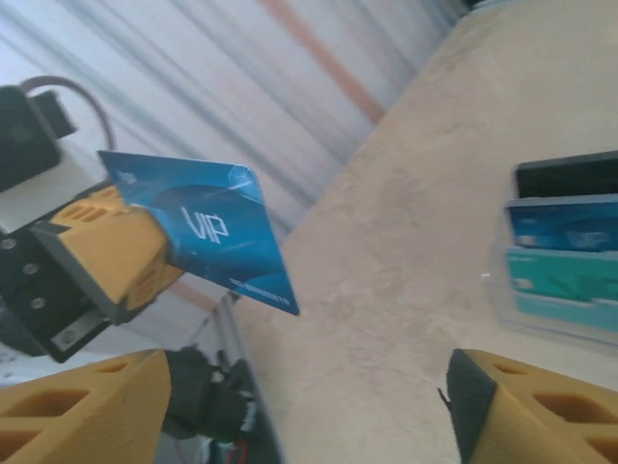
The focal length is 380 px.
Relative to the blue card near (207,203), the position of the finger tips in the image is lower.
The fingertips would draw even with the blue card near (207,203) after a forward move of 4.0 cm.
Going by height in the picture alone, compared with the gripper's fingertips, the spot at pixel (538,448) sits lower.
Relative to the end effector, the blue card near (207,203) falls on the left.
